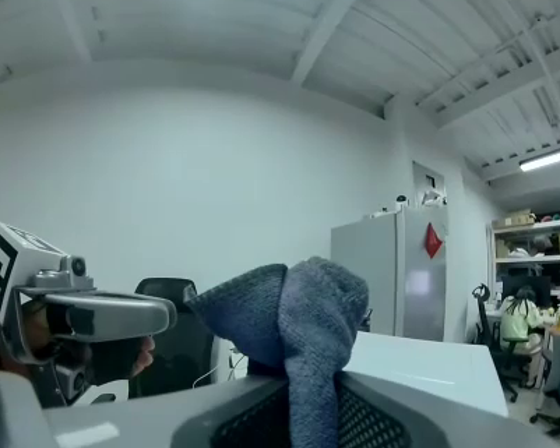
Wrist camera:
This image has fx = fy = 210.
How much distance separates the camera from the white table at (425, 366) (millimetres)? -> 267
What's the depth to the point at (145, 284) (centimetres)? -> 101
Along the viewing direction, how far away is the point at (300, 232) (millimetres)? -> 1395
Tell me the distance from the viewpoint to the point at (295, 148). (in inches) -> 60
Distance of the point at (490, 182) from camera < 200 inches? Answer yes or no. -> yes
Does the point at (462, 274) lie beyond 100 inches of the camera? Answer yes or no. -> no
